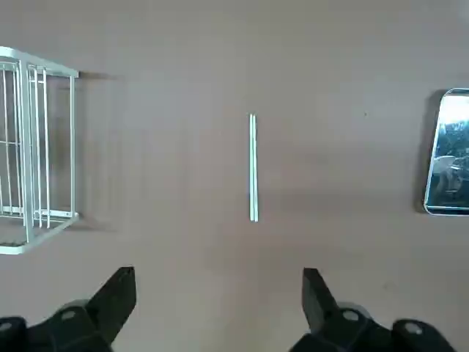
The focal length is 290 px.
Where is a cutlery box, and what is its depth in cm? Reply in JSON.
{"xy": [448, 154], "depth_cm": 59.5}
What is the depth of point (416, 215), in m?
0.624
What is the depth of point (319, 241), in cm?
63.4
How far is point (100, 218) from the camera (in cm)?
62.6
